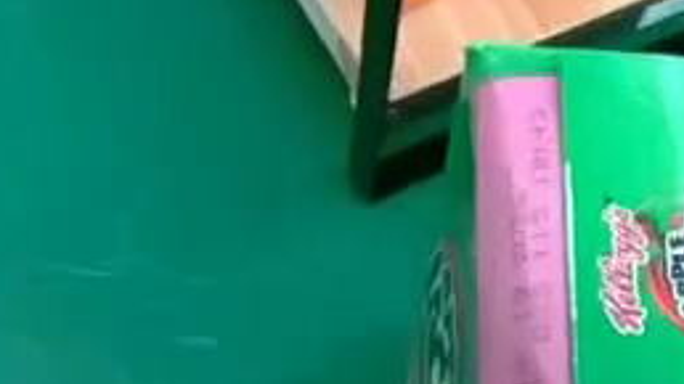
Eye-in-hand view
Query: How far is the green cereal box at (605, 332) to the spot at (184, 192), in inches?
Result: About 6.4 inches.
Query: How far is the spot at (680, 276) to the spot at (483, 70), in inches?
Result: About 1.5 inches.
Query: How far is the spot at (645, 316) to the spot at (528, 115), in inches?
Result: About 1.2 inches.
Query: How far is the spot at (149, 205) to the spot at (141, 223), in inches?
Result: About 0.2 inches.
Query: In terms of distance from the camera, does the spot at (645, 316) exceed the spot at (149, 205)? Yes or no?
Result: No.
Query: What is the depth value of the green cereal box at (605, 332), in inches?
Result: About 3.7 inches.
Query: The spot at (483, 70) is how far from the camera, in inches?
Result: About 4.5 inches.
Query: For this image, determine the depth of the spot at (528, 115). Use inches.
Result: About 4.3 inches.
